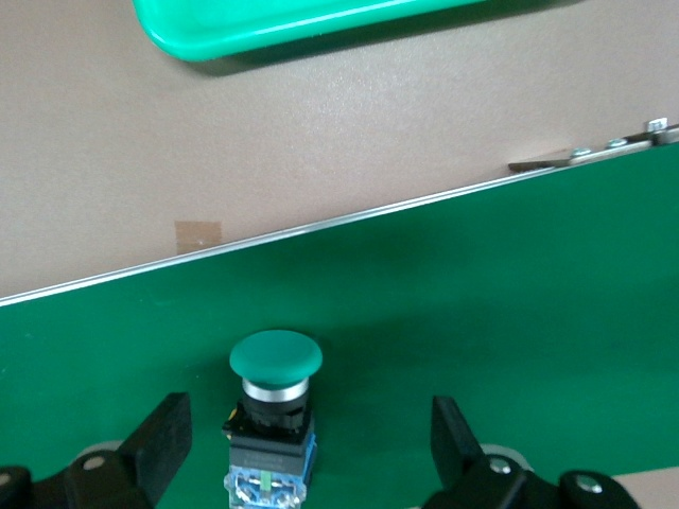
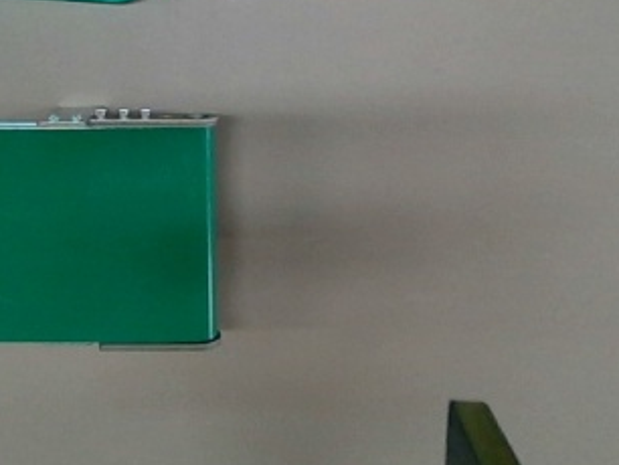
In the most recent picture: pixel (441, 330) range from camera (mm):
624
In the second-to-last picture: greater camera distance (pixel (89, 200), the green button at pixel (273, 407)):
pixel (89, 200)
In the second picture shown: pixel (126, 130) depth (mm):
497
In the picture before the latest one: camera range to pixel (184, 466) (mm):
205
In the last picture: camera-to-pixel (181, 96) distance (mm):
557
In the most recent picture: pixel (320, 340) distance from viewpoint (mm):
621
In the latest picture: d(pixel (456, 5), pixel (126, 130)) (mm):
247
